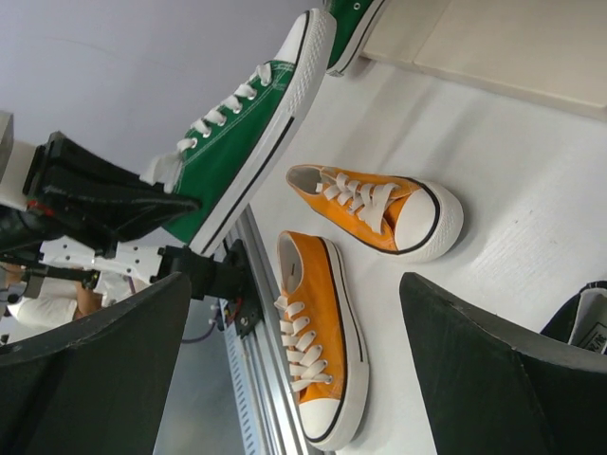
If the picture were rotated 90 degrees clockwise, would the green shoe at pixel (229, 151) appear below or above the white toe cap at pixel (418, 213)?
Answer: Above.
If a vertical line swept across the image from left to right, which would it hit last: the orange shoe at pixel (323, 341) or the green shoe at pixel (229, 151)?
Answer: The orange shoe.
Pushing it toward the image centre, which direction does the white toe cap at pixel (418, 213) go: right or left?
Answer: Left.
